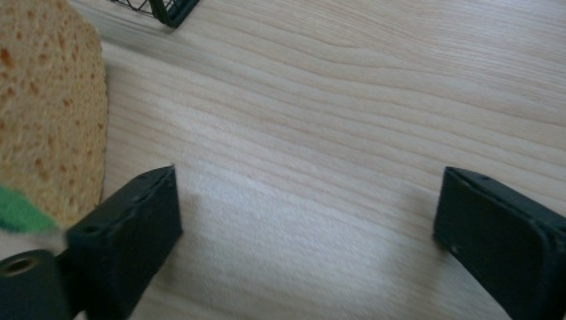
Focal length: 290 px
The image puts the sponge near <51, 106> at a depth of 80 mm.
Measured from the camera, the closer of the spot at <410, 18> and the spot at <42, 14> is the spot at <42, 14>.
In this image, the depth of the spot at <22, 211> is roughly 81 mm.
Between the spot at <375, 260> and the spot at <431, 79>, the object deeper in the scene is the spot at <431, 79>.
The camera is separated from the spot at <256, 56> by 128 mm.
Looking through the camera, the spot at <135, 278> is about 64 mm away.
